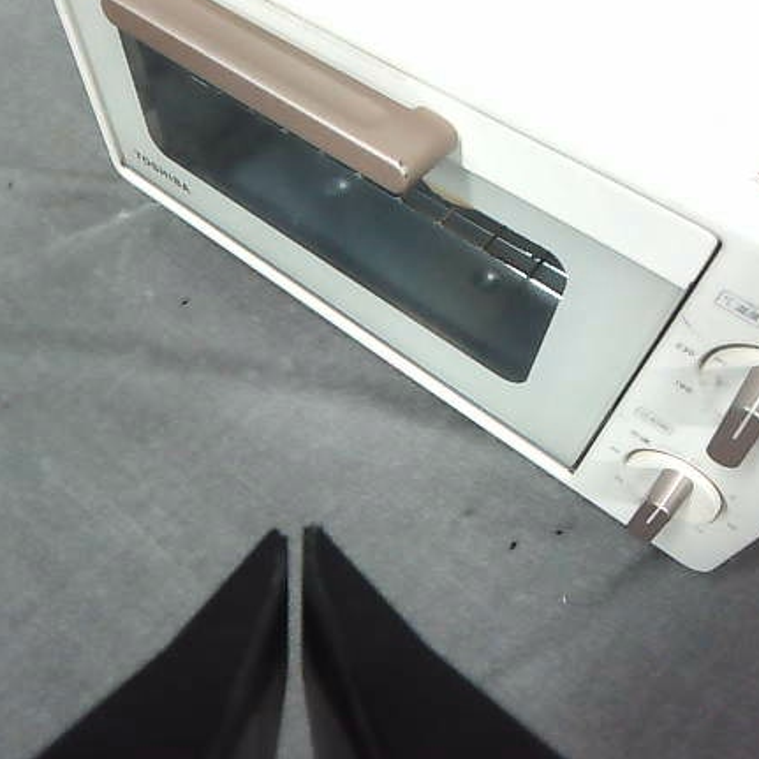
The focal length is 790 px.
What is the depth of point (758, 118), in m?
0.216
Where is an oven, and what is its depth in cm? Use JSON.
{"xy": [559, 384], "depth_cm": 30.9}
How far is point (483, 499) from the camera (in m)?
0.383
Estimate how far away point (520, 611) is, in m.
0.356
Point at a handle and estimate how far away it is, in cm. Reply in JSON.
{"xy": [277, 83], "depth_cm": 25.8}
